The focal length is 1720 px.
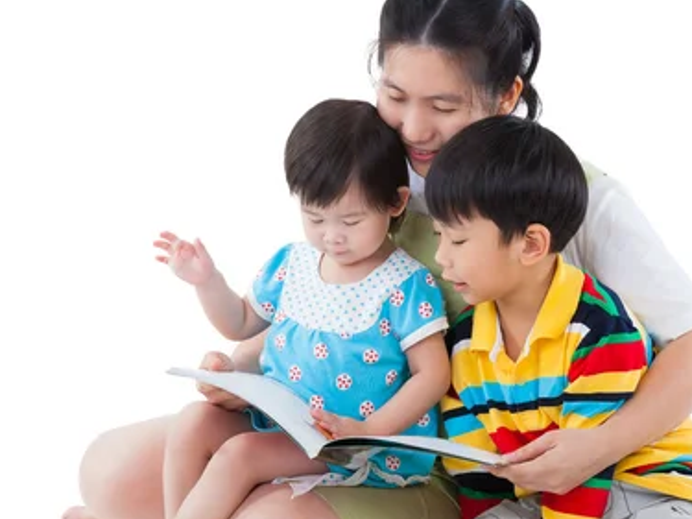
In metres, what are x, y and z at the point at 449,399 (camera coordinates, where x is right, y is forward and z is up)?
(0.19, 3.17, -0.26)

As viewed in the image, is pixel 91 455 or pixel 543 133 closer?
pixel 543 133

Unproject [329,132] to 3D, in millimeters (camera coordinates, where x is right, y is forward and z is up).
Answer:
(-30, 3109, 229)

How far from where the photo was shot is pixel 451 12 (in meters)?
3.19

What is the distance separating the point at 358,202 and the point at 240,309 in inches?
17.8

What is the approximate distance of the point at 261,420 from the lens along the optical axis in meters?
3.28

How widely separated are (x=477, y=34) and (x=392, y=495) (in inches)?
34.3

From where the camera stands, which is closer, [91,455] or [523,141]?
[523,141]

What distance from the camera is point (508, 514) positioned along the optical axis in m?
3.12

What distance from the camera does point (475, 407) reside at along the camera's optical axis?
311cm

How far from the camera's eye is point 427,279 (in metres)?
3.20

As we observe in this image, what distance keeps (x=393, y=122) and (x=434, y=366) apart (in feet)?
1.51

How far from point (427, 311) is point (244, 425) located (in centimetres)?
42

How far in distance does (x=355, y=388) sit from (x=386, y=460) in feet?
0.55

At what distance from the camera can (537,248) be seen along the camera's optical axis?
2.99m

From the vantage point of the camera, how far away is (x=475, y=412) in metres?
3.12

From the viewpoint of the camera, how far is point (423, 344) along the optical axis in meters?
3.14

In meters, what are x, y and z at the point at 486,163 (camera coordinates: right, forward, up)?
(0.24, 2.95, 0.16)

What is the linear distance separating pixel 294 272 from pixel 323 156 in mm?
329

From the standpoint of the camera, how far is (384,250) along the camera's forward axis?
10.7 ft
